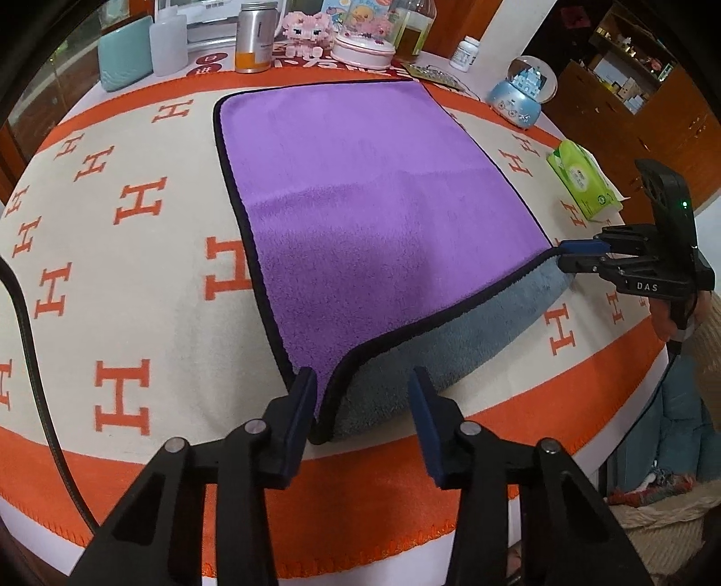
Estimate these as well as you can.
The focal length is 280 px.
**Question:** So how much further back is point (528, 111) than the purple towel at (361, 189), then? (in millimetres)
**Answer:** 136

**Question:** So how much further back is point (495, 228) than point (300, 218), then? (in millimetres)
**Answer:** 49

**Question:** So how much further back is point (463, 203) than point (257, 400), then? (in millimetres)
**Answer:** 91

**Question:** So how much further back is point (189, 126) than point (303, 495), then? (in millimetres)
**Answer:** 75

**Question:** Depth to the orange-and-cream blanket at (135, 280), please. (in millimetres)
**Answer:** 139

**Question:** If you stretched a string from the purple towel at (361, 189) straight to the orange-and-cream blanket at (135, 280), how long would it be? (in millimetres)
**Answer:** 176

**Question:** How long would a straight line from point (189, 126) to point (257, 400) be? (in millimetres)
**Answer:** 266

